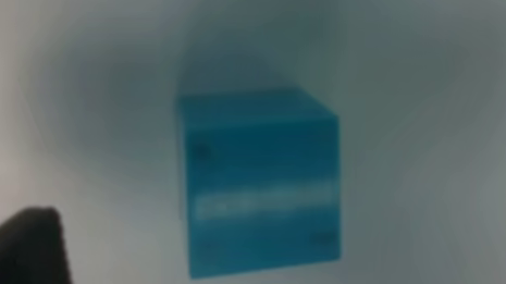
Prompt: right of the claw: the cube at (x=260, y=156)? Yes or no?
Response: No.

